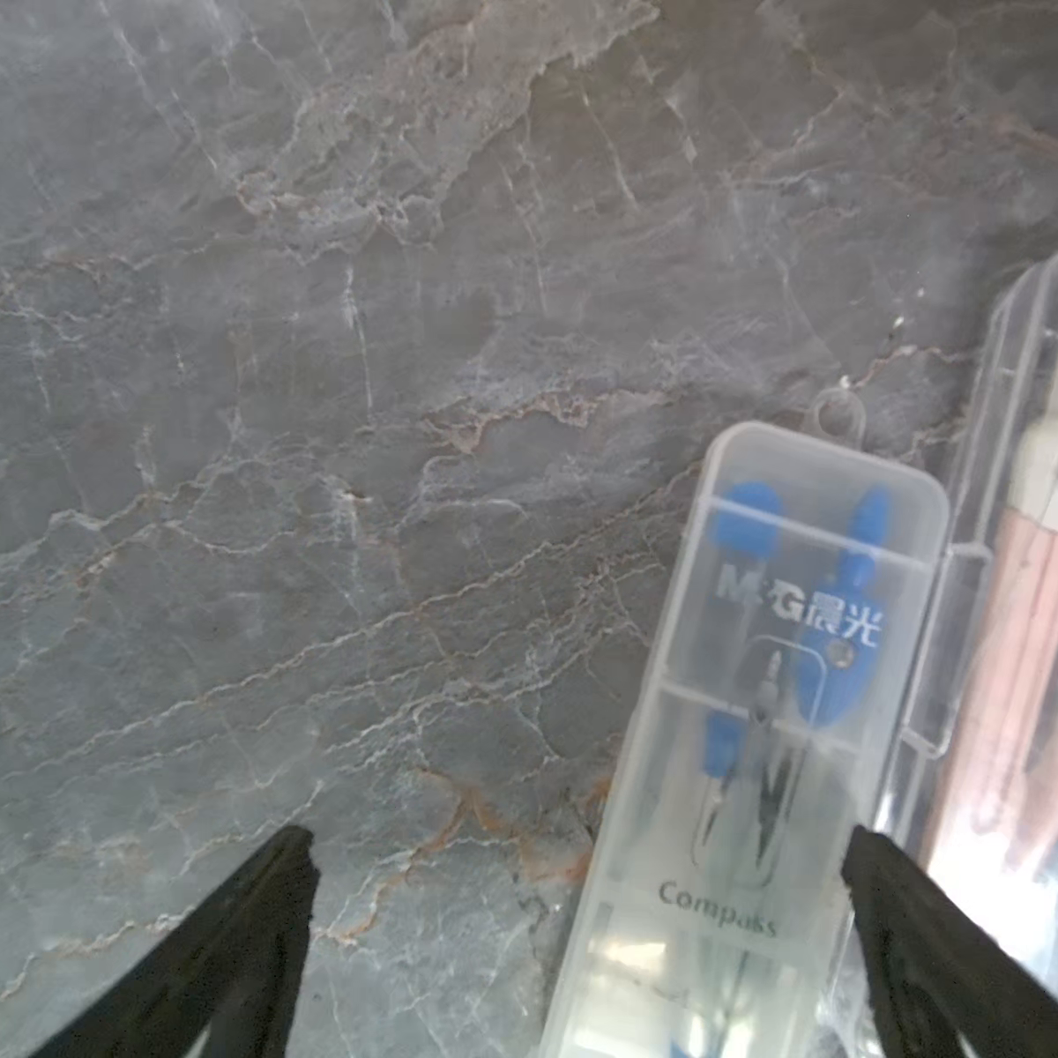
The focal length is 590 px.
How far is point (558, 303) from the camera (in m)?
0.120
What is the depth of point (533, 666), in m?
0.118
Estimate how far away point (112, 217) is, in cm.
12.8
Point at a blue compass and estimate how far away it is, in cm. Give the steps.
Location: (752, 733)
Endpoints: (627, 733), (876, 803)
Size in the image = √((876 − 627)² + (803 − 733)²) = 259 px
Actual size ≈ 4.9 cm
Depth = focal length × actual size ÷ size in the image = 590 × 4.9 ÷ 259 = 11.2 cm
